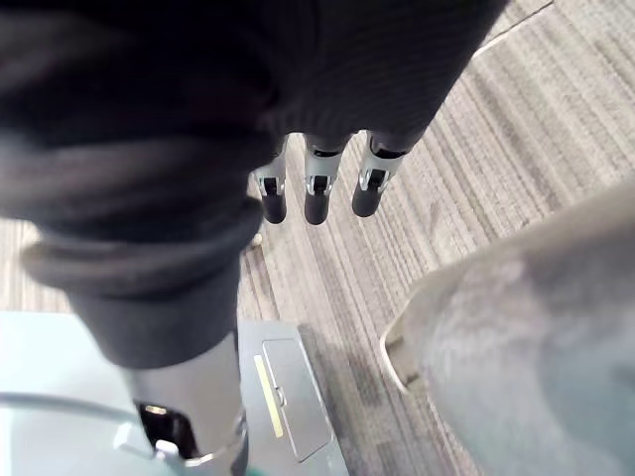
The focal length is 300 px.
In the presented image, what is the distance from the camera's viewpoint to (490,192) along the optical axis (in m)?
0.38

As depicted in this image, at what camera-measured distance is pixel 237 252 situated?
0.06m

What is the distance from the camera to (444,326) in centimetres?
10.3

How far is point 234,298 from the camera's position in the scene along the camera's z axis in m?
0.07

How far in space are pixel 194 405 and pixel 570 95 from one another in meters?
0.50

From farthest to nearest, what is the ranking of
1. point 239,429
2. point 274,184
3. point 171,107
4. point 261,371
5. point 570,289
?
point 261,371, point 274,184, point 239,429, point 570,289, point 171,107

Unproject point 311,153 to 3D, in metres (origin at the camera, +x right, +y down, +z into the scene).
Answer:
(0.001, -0.050, 0.153)

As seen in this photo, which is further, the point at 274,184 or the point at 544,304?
the point at 274,184

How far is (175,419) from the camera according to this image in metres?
0.07

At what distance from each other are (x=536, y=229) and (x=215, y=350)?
0.315ft

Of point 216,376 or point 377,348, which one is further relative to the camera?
point 377,348

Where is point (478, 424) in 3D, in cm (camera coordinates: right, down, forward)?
(4.9, 5.1, 8.7)

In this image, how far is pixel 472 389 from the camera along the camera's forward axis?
0.09 meters

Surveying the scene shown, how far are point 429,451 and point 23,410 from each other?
404 millimetres

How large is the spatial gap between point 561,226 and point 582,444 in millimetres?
51

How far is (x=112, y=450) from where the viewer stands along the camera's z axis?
217 millimetres

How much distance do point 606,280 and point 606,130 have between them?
410 millimetres

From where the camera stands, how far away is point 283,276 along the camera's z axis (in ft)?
1.76

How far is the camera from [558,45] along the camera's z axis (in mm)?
371

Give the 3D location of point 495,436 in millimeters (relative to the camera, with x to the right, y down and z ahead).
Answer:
(51, 50, 81)

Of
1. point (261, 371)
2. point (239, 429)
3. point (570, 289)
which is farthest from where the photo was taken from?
point (261, 371)
